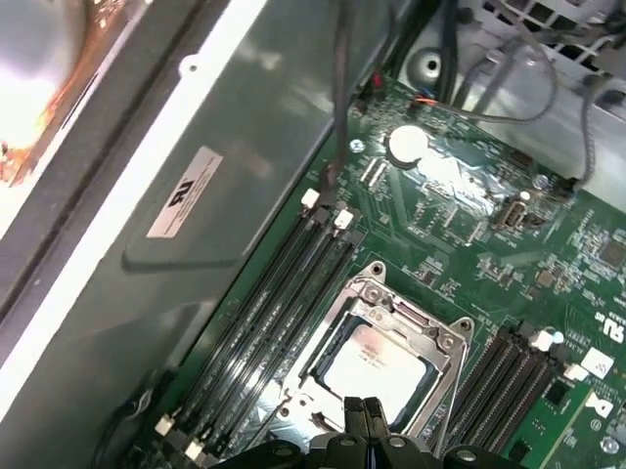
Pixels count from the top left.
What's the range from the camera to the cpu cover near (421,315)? 205mm
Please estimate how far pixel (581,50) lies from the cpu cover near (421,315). 166mm
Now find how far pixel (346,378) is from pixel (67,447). 125mm
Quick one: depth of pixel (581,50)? 206mm
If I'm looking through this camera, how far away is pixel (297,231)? 214mm
